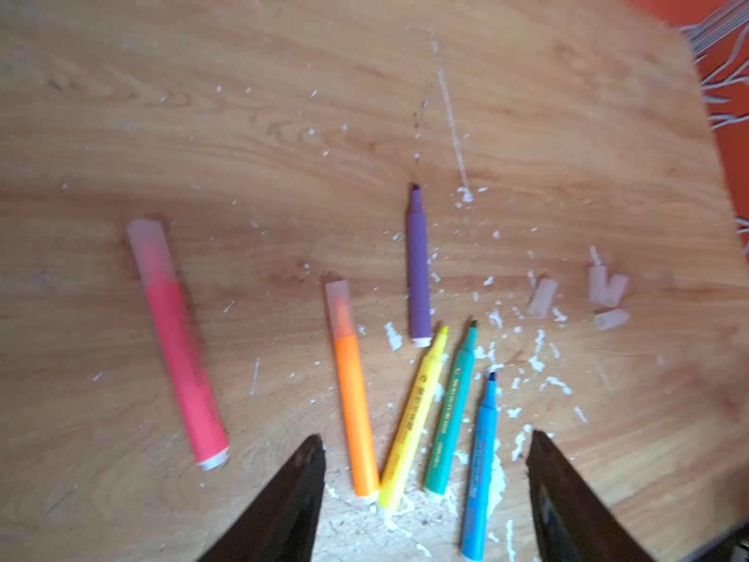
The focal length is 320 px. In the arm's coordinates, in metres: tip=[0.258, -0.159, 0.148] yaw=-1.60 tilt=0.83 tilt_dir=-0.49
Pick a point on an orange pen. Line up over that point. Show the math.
Orange pen: at (351, 388)
Going straight down, the gripper lands at: (333, 401)
Error right in the picture ≈ 0.010 m
Error up in the picture ≈ 0.008 m
Picture right, in the arm's axes = (cos(yaw), sin(yaw)) = (cos(-1.60), sin(-1.60)) = (-0.029, -1.000)
Picture up, in the arm's axes = (-sin(yaw), cos(yaw)) = (1.000, -0.029)
Move = error right * picture right + error up * picture up = 0.010 * (-0.029, -1.000) + 0.008 * (1.000, -0.029) = (0.008, -0.010) m
New position = tip + move = (0.258, -0.159) + (0.008, -0.010) = (0.266, -0.169) m
Distance to move = sqrt(0.008^2 + (-0.010)^2) = 0.013 m
Lined up to begin with (within 0.02 m)? 0.013 < 0.02, so yes
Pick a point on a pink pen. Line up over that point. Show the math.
Pink pen: at (179, 340)
Going straight down, the gripper lands at: (333, 401)
Error right in the picture ≈ -0.087 m
Error up in the picture ≈ 0.035 m
Picture right, in the arm's axes = (cos(yaw), sin(yaw)) = (cos(-1.60), sin(-1.60)) = (-0.029, -1.000)
Picture up, in the arm's axes = (-sin(yaw), cos(yaw)) = (1.000, -0.029)
Move = error right * picture right + error up * picture up = -0.087 * (-0.029, -1.000) + 0.035 * (1.000, -0.029) = (0.038, 0.086) m
New position = tip + move = (0.258, -0.159) + (0.038, 0.086) = (0.296, -0.073) m
Distance to move = sqrt(0.038^2 + 0.086^2) = 0.094 m
Lined up to begin with (within 0.02 m)? 0.094 >= 0.02, so no
